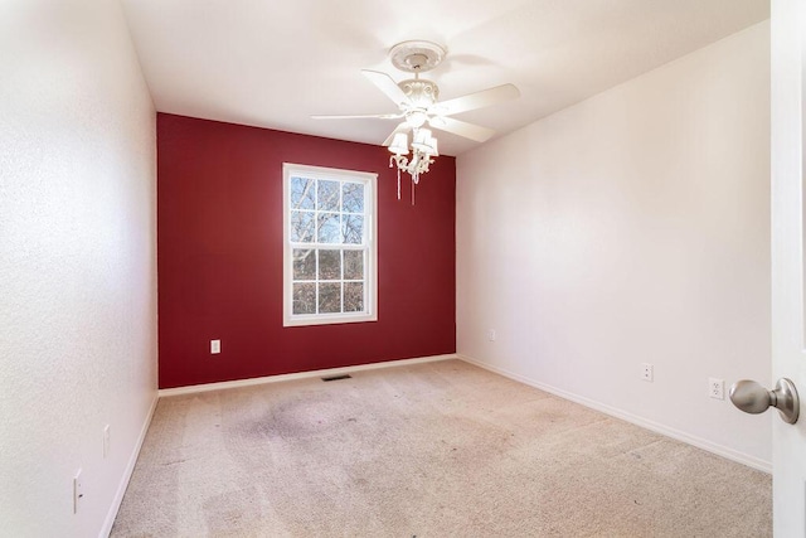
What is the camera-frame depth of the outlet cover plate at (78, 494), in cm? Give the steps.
Edge pixels: (77, 471), (78, 512)
Actual size across the line of sight ≈ 13.5 cm
Size in the image = sqrt((78 - 77)^2 + (512 - 471)^2) = 41 px
Focal length ≈ 400 px
Distance = focal length * actual size / size in the image = 400 * 13.5 / 41 = 131.7 cm
